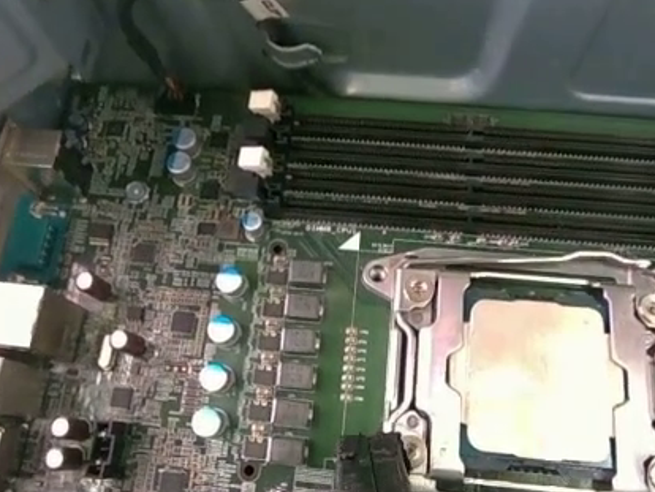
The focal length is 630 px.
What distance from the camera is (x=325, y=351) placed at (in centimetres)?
19.0

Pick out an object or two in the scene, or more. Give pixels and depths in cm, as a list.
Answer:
- cpu [535, 374]: 17.8 cm

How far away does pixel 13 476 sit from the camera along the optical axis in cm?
18.0

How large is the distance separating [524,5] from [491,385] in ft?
0.35

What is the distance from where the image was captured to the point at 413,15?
0.588 ft

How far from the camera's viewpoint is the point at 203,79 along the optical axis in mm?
216

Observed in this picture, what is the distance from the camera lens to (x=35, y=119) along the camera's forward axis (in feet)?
0.64

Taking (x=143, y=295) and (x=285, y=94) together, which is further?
(x=285, y=94)

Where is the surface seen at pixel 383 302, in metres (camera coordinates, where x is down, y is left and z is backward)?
(0.017, -0.017, -0.194)

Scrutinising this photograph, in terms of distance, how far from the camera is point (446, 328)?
184mm

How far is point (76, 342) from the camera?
194 millimetres

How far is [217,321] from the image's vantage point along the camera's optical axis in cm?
18.5

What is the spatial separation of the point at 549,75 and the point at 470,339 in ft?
0.29

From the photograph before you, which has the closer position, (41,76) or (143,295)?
(41,76)

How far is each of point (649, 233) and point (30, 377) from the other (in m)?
0.19

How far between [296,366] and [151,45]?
107mm

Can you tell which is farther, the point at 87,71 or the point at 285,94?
the point at 285,94

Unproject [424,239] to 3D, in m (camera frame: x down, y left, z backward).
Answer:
(-0.002, -0.031, -0.199)
